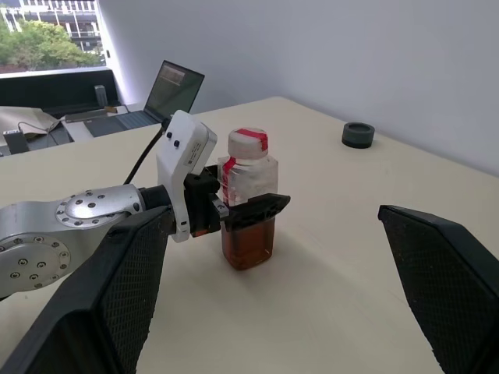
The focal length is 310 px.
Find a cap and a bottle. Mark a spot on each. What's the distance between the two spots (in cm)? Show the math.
Cap: pixel (248, 143), depth: about 28.3 cm
Bottle: pixel (248, 171), depth: about 28.9 cm
Gap across the image: about 2.5 cm
Depth gap = 28.9 - 28.3 = 0.6 cm
Straight-line distance = sqrt(gap across the image^2 + depth gap^2) = sqrt(2.5^2 + 0.6^2) = 2.6 cm
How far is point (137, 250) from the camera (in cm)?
7.3
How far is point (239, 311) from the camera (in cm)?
31.0
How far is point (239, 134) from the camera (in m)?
0.294
